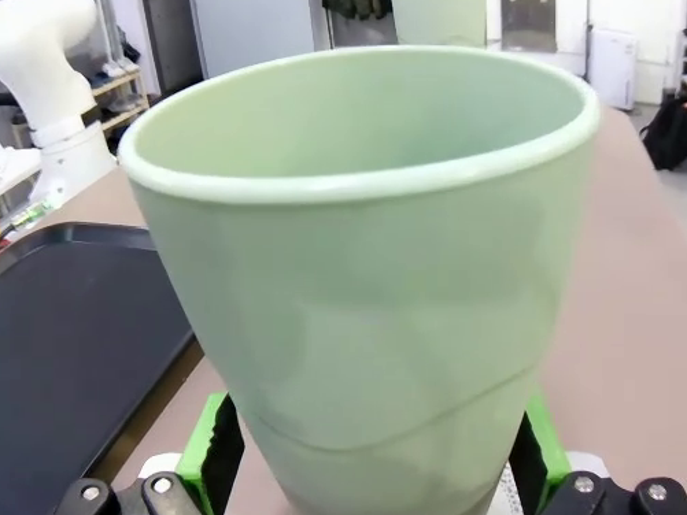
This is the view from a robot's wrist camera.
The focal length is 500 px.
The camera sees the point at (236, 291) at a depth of 0.06 meters.
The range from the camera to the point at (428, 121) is 0.11 meters.
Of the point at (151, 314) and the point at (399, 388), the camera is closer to the point at (399, 388).
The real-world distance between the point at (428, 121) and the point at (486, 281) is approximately 0.06 meters.
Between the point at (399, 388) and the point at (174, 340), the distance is 0.23 meters.
